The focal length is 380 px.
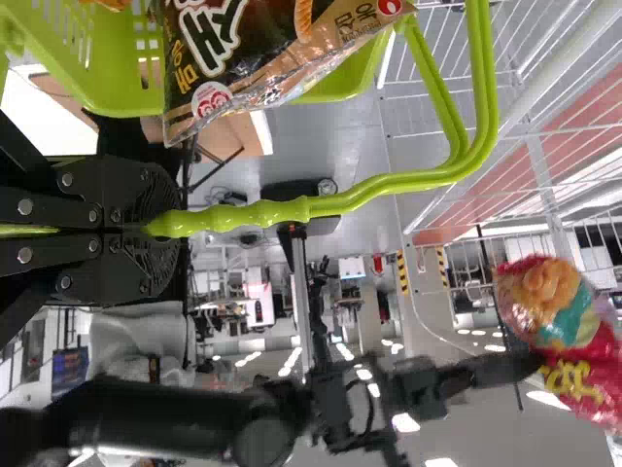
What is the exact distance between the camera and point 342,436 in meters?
0.440

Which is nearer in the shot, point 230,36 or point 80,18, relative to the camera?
point 230,36

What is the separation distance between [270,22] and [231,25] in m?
0.023

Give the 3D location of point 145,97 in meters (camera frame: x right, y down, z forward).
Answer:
(-0.166, -0.133, 0.381)

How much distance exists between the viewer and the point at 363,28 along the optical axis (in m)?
0.216

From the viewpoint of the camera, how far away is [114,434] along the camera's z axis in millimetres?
384

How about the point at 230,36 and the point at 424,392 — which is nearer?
the point at 230,36

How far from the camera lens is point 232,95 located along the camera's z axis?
22.7cm

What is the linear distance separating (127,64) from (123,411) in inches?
13.80

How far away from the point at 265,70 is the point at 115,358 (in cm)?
138.5

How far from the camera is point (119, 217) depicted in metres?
0.171

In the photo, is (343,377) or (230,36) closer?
(230,36)

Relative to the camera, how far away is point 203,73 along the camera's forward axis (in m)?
0.227

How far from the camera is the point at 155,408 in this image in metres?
0.398

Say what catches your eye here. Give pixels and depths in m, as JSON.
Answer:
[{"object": "brown snack bag", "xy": [263, 59], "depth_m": 0.221}]

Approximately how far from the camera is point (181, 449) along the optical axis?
0.390 meters

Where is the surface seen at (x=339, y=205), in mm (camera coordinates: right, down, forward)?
(16, -13, 209)

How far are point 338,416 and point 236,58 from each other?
0.393 metres
